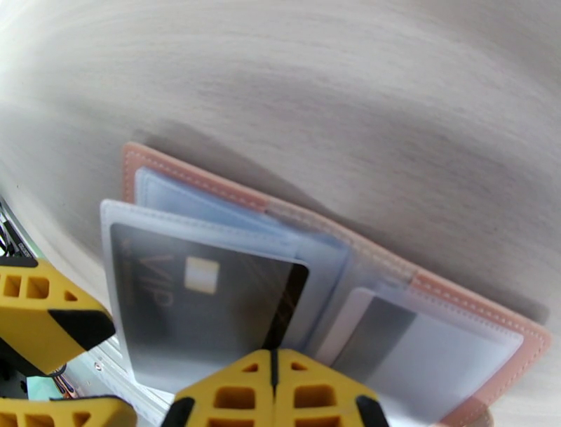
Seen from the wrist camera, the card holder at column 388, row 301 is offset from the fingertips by 1.0in to the right.
